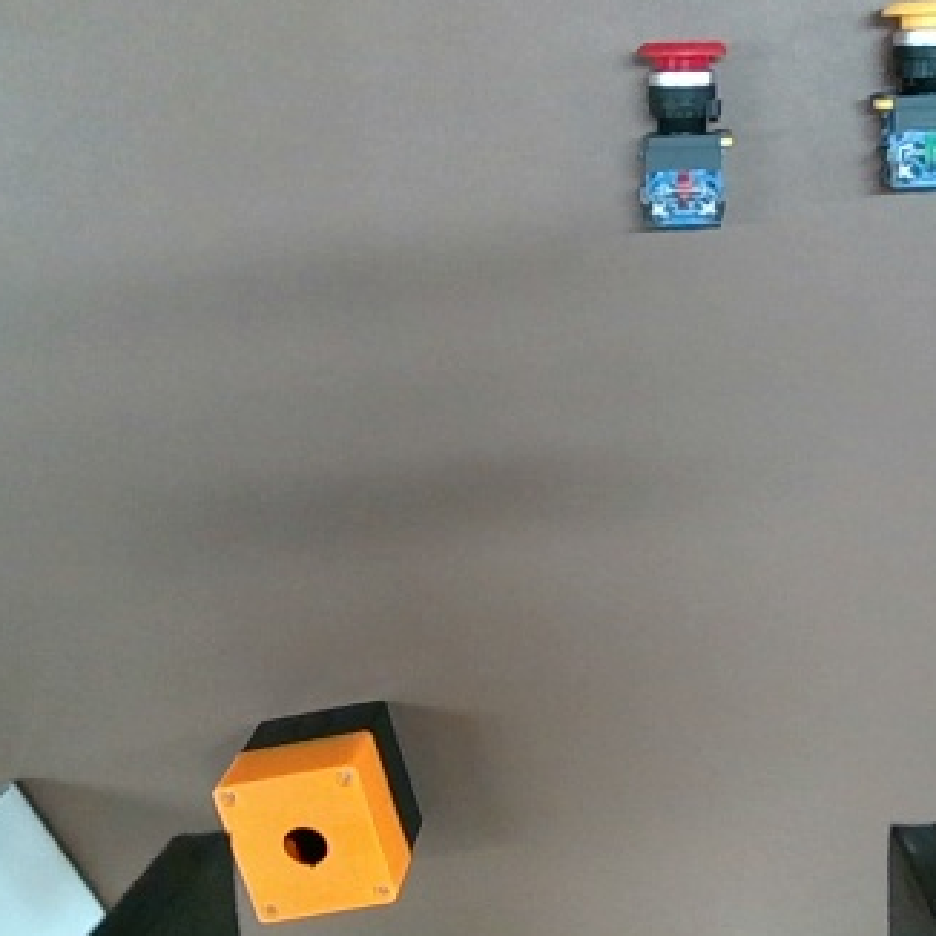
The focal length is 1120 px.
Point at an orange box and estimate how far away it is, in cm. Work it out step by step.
Position in the image: (320, 805)
Endpoints: (301, 717), (336, 912)
Apparent span = √((336 − 301)² + (912 − 717)²) = 198 px
Real span ≈ 9.7 cm
Depth = focal length × real span / apparent span = 1120 × 9.7 / 198 = 54.9 cm
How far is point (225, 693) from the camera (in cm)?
58.1
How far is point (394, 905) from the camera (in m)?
0.61
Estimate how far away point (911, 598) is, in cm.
55.6
